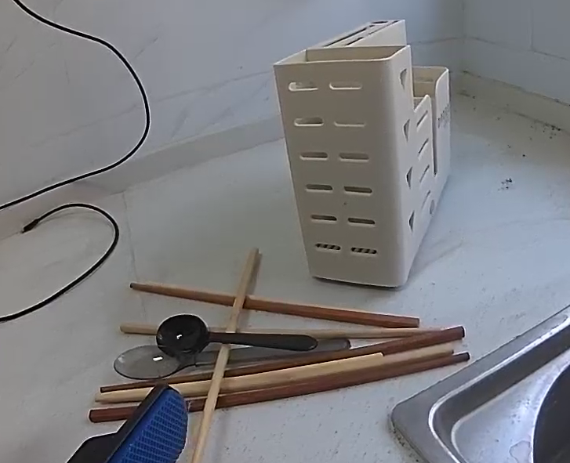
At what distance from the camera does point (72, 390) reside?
318 mm

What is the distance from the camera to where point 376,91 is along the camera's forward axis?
0.890 feet

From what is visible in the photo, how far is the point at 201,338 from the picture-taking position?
0.320 meters

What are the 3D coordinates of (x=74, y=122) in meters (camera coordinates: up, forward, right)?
(0.139, 0.570, -0.276)

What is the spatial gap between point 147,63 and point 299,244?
12.94 inches

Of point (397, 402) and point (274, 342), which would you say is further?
point (274, 342)

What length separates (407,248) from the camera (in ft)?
1.106

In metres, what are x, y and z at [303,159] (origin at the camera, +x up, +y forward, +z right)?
(0.048, 0.319, 0.011)

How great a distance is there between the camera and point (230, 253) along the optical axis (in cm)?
43.6

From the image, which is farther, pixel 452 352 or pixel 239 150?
pixel 239 150

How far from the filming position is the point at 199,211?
20.57 inches

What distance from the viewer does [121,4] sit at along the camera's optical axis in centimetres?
52.7

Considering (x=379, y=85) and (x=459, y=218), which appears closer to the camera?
(x=379, y=85)

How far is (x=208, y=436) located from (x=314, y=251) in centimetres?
15.7

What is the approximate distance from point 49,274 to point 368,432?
1.240 feet

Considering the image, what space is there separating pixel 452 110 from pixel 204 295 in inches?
19.46

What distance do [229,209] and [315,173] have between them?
0.677 ft

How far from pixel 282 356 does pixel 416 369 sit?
0.284 feet

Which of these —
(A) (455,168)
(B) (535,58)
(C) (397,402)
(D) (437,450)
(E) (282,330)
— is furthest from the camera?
(B) (535,58)

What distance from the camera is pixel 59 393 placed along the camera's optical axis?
31.7 cm

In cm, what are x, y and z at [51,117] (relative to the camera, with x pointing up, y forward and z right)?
(14.4, 55.4, -30.3)

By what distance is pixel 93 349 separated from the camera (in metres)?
0.354

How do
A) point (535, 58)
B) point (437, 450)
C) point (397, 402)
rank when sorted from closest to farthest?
point (437, 450)
point (397, 402)
point (535, 58)
